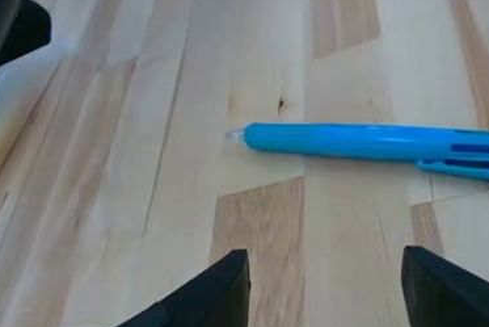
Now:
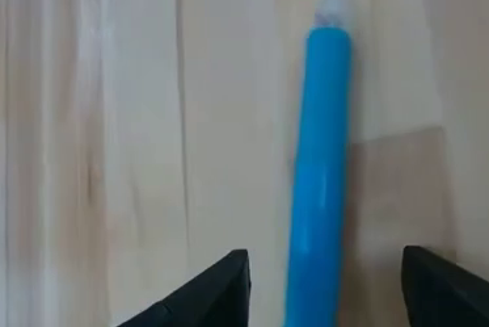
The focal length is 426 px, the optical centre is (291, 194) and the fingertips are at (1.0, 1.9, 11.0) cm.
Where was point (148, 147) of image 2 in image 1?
[127, 198]
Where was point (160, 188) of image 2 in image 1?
[128, 221]
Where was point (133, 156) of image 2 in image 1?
[114, 204]
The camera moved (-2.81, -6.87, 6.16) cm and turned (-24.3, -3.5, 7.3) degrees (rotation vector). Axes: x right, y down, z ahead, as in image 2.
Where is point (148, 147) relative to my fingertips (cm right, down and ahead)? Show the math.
Same point in image 1: (127, 198)
Lens distortion: small
Without the rotation = (127, 198) rotated by (24.3, 3.5, -7.3) degrees = (135, 31)
Parallax in y = 31 - 147 = -116 px
Pixels from centre = 31 - 194 = -163 px
Depth = (focal length × move down - pixels from centre × move ahead) / parallax = (426 × (-6.87) - (-163) × 6.16) / (-116) = (-2926.62 - (-1004.08)) / (-116) = -1922.54 / (-116) = 16.6 cm
Right of the camera = (x - centre x) × depth / focal length = (148 - 291) × 16.6 / 426 = -5.6 cm
Down from the camera = (y - centre y) × depth / focal length = (147 - 194) × 16.6 / 426 = -1.8 cm
Offset = (right, down, depth) - fingertips = (-5.6, -1.8, 16.6) - (1.0, 1.9, 11.0) = (-6.6, -3.7, 5.6) cm
Between the fingers? no
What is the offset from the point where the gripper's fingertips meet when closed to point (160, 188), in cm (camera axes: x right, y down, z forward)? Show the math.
Same point in image 1: (128, 221)
Lens distortion: small
Without the rotation = (128, 221) rotated by (24.3, 3.5, -7.3) degrees = (142, 56)
Parallax in y = 56 - 188 = -132 px
Pixels from centre = 56 - 194 = -138 px
Depth = (focal length × move down - pixels from centre × move ahead) / parallax = (426 × (-6.87) - (-138) × 6.16) / (-132) = (-2926.62 - (-850.08)) / (-132) = -2076.54 / (-132) = 15.7 cm
Right of the camera = (x - centre x) × depth / focal length = (160 - 291) × 15.7 / 426 = -4.8 cm
Down from the camera = (y - centre y) × depth / focal length = (188 - 194) × 15.7 / 426 = -0.2 cm
Offset = (right, down, depth) - fingertips = (-4.8, -0.2, 15.7) - (1.0, 1.9, 11.0) = (-5.8, -2.1, 4.7) cm
Between the fingers? no
